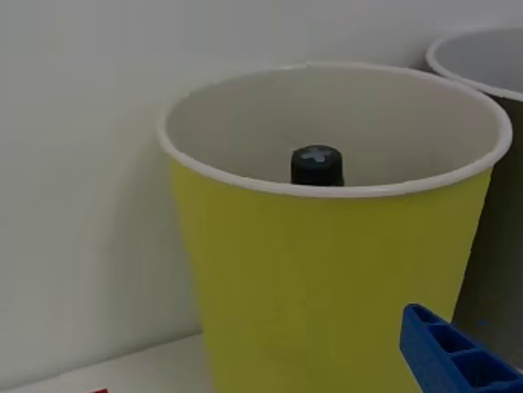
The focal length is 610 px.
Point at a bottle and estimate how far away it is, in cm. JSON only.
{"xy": [306, 164], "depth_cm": 39.0}
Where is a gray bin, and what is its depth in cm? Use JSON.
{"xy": [506, 292], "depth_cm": 44.9}
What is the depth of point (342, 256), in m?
0.31
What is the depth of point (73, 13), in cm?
39.8
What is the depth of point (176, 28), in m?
0.42
